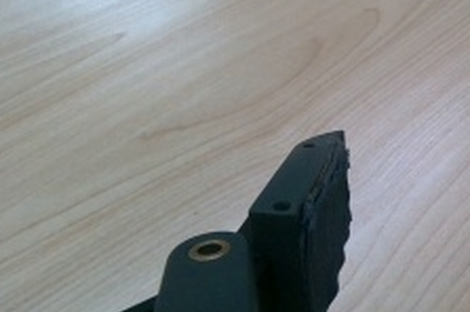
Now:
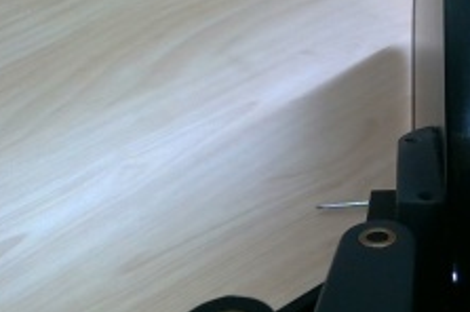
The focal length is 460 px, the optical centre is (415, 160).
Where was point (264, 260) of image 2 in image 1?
[132, 273]
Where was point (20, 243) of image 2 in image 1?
out of view
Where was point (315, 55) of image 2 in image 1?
out of view
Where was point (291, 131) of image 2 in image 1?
[184, 66]
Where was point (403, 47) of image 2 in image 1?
out of view
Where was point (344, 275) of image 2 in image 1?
on the gripper
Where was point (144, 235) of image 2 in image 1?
out of view
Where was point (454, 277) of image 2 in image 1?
on the gripper
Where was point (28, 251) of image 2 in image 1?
out of view
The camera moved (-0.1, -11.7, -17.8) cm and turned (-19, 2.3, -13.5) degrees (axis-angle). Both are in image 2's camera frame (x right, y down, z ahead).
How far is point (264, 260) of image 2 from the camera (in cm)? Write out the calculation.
In image 1: (132, 273)
Lens distortion: small
Without the rotation = (132, 273) rotated by (19, -2.3, 13.5) degrees = (105, 48)
Shift in y = 48 - 260 = -212 px
Pixels from centre = 48 - 160 = -112 px
Depth = (focal length * move down - pixels from centre * move ahead) / shift = (460 * (-11.7) - (-112) * (-17.8)) / (-212) = (-5382 - 1993.6) / (-212) = -7375.6 / (-212) = 34.8 cm
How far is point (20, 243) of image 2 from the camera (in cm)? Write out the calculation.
In image 1: out of view, so can't triangulate
Estimated depth: about 30.3 cm
